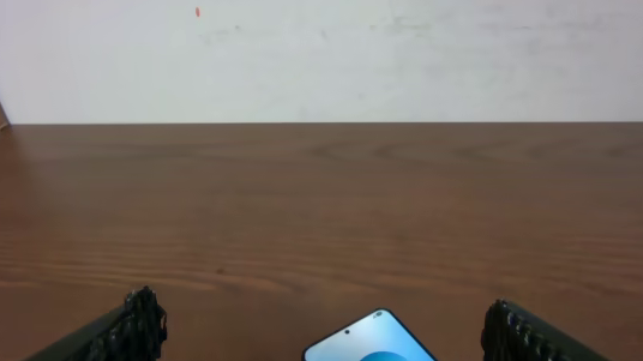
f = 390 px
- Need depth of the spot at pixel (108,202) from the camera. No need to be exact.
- Roughly 438 mm from the viewpoint.
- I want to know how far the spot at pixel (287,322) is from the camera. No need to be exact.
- I'd estimate 293 mm.
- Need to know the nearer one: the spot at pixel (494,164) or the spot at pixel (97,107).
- The spot at pixel (494,164) is closer to the camera.
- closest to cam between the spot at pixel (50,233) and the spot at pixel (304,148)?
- The spot at pixel (50,233) sits closer.
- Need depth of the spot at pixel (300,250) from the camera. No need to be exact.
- I'd estimate 362 mm.
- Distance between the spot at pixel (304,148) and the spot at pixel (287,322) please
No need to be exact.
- Somewhere around 291 mm.
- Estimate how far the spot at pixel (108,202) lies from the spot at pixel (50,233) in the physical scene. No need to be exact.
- roughly 64 mm
